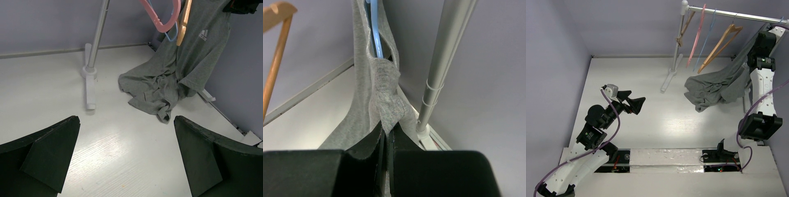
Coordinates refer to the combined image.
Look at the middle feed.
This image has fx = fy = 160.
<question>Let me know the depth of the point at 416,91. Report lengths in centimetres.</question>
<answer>Approximately 45.2 centimetres.</answer>
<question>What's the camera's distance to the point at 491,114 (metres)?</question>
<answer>Its depth is about 0.259 metres.</answer>
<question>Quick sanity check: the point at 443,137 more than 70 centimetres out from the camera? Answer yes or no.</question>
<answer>No.</answer>
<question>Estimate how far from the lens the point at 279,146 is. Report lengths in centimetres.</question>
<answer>47.8 centimetres from the camera.</answer>
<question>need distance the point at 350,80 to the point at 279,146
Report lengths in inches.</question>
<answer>I'd say 11.5 inches.</answer>
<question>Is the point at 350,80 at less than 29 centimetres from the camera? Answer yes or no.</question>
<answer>No.</answer>
